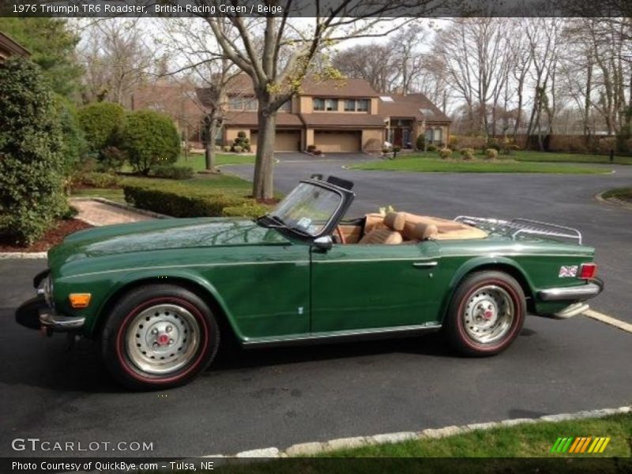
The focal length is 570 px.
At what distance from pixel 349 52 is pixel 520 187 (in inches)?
2365

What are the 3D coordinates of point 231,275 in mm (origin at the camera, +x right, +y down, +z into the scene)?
(-575, 259, 3887)

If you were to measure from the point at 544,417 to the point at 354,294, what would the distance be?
1473 millimetres

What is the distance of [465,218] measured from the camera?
5773mm

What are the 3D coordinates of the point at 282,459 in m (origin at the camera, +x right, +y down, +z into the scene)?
(-0.18, 1.16, 3.01)

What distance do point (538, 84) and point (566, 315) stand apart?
68467 mm

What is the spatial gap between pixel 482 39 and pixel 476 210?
195 feet

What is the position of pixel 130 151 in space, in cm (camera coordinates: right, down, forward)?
(-761, -352, 2361)

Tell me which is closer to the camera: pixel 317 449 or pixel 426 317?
pixel 317 449

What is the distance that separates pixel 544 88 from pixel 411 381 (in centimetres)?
6880

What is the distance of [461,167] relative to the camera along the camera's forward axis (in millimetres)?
34656

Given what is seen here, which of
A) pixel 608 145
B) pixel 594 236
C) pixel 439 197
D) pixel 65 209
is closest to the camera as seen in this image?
pixel 65 209

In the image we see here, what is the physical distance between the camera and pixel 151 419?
3461 millimetres

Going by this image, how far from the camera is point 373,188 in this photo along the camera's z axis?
73.5 ft

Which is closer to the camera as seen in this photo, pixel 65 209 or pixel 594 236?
pixel 65 209

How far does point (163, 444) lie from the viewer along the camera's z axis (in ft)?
10.4

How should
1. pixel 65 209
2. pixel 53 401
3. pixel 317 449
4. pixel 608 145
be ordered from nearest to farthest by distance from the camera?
pixel 317 449 < pixel 53 401 < pixel 65 209 < pixel 608 145

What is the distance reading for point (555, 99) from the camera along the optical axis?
2662 inches

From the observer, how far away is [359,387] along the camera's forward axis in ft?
13.1

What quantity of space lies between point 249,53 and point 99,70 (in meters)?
36.8

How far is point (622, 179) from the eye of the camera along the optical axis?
28781 mm

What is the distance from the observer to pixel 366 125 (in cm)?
5666

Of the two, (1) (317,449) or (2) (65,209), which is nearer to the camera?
(1) (317,449)
